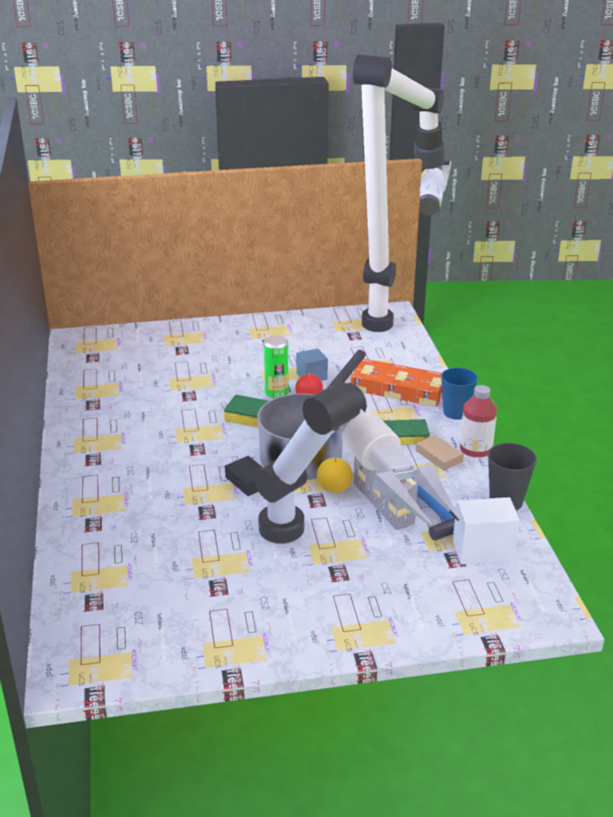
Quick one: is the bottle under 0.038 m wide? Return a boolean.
false
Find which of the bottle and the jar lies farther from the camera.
the jar
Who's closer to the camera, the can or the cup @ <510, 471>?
the cup
